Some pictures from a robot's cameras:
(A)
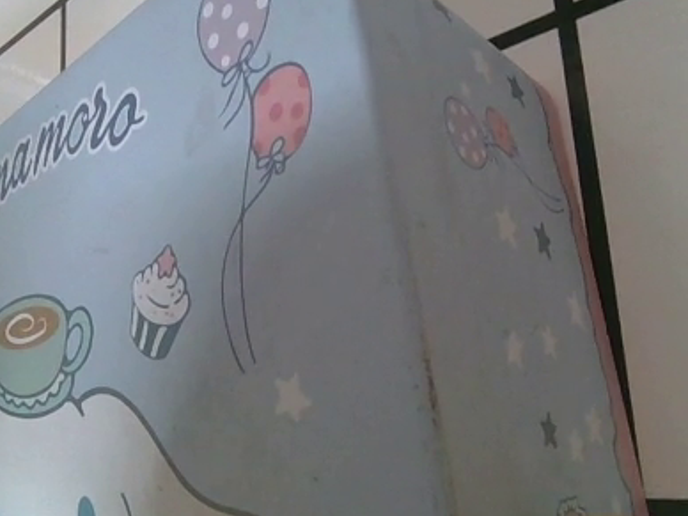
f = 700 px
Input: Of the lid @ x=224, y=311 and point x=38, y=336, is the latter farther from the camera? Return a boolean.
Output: True
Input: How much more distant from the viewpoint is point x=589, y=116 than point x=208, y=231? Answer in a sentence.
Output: It's 4.9 centimetres farther away.
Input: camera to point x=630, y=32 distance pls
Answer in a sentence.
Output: The camera is 14.4 centimetres from point x=630, y=32.
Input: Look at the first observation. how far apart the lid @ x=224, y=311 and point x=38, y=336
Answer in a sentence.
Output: It's about 4.9 centimetres.
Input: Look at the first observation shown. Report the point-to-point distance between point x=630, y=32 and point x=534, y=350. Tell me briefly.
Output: About 7.6 centimetres.
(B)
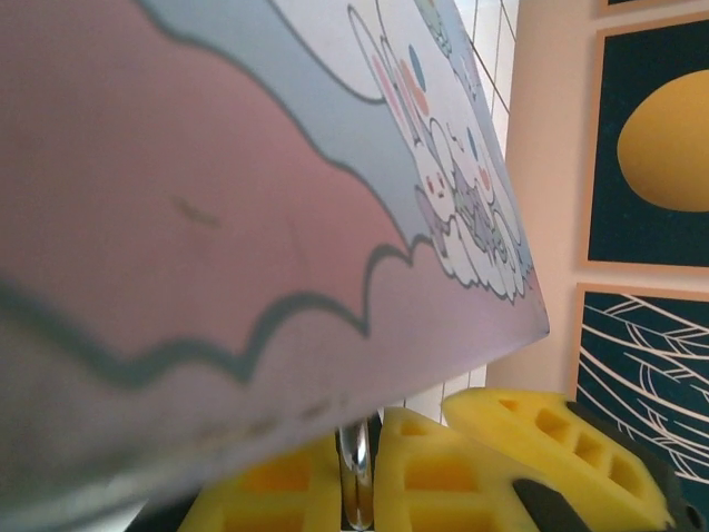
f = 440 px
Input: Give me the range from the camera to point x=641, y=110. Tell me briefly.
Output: Around 57.6 centimetres.
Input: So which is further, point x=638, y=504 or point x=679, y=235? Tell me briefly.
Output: Point x=679, y=235, I'd say.
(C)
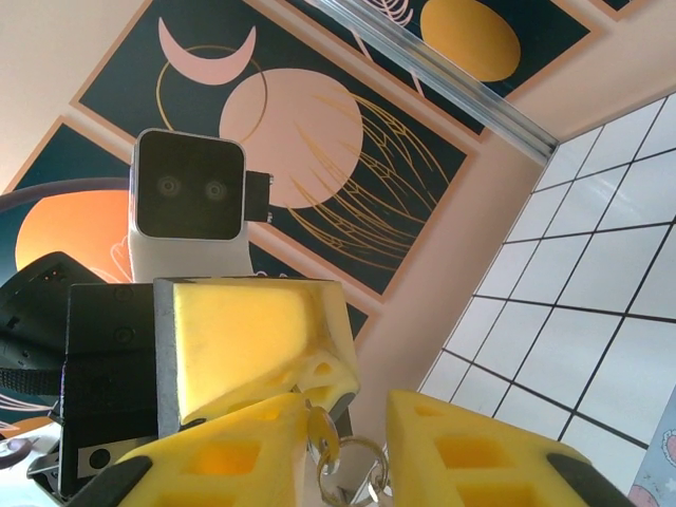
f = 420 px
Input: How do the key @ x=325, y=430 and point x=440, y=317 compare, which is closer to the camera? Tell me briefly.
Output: Should be the key @ x=325, y=430.
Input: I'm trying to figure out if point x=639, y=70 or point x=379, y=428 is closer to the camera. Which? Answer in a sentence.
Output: Point x=639, y=70 is nearer the lens.
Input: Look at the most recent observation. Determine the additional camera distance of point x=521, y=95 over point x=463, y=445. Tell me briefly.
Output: by 64.3 centimetres
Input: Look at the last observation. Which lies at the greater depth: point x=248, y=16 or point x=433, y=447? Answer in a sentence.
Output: Point x=248, y=16 lies farther out.
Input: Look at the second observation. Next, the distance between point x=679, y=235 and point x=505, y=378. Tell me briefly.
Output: 29.0 centimetres or so.
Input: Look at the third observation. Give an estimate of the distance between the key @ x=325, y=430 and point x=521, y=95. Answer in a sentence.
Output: My estimate is 76.4 centimetres.
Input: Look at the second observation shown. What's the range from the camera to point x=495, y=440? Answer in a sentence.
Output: Its depth is about 13.2 centimetres.
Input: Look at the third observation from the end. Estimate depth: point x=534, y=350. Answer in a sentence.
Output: I'd estimate 10.4 centimetres.
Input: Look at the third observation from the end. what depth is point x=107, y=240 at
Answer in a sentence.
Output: It's roughly 11.3 centimetres from the lens.
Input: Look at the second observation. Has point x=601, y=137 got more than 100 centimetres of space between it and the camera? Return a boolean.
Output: False
